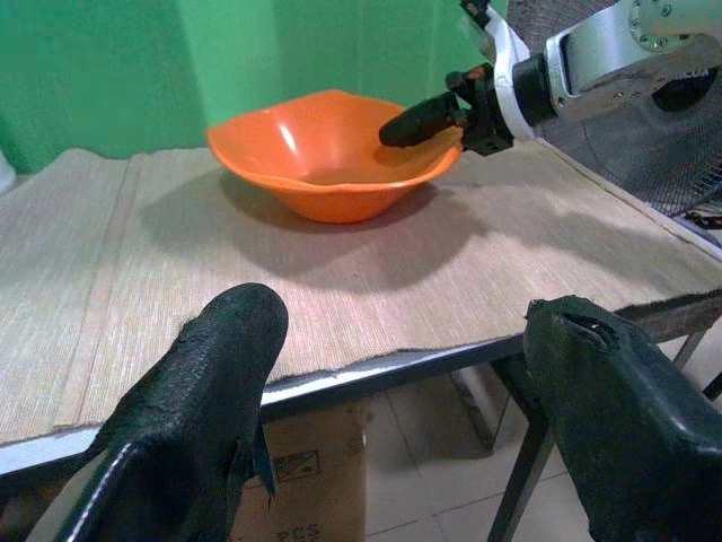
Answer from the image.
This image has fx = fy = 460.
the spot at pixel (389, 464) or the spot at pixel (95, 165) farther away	spot at pixel (389, 464)
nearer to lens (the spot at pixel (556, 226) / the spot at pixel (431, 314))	spot at pixel (431, 314)
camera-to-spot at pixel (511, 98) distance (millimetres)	308
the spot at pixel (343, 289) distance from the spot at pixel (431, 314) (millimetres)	61
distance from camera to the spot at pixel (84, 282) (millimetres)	309
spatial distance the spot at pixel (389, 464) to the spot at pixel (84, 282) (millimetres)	707
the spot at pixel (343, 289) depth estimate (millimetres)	308
